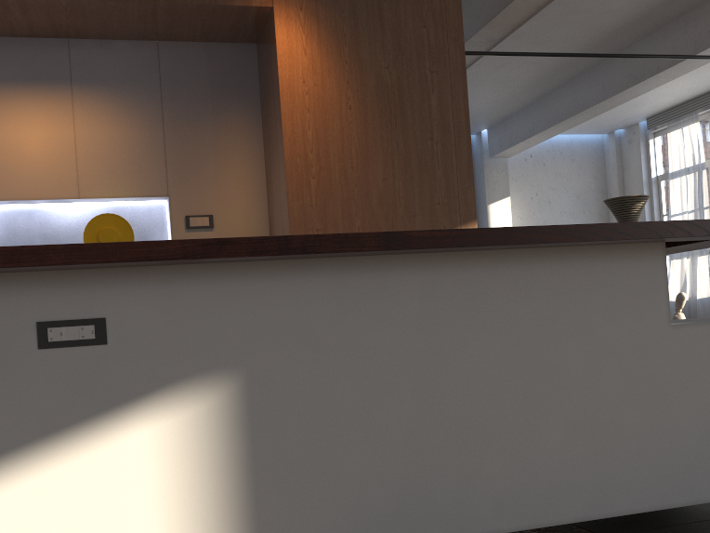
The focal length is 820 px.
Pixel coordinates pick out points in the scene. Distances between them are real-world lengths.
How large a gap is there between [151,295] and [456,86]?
119 inches

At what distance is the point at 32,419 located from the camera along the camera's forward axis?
77.8 inches

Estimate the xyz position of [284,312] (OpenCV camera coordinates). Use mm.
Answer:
(-186, 121, 2173)

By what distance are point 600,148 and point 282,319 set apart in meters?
14.6

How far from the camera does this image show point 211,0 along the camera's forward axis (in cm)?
436

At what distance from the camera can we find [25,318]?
2.00m

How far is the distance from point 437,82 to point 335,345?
279 centimetres

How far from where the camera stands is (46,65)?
4626 millimetres

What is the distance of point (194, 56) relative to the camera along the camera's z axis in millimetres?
4859

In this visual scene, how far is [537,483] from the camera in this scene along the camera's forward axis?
2.33 m

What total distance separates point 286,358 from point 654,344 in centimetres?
113

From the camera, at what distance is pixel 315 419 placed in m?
2.17

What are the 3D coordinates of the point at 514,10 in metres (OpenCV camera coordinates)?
(1.45, -2.32, 7.68)

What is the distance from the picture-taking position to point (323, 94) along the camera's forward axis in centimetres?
447

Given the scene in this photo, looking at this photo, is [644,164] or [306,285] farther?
[644,164]

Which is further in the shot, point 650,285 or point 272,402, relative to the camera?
point 650,285

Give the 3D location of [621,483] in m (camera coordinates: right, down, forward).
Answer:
(0.79, 0.64, 2.40)

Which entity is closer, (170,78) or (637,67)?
(170,78)

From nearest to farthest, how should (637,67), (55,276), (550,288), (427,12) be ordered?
(55,276), (550,288), (427,12), (637,67)

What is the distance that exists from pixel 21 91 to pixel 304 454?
3295mm

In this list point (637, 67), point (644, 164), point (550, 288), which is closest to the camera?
point (550, 288)

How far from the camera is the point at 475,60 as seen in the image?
356 inches

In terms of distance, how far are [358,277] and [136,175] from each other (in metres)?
2.82
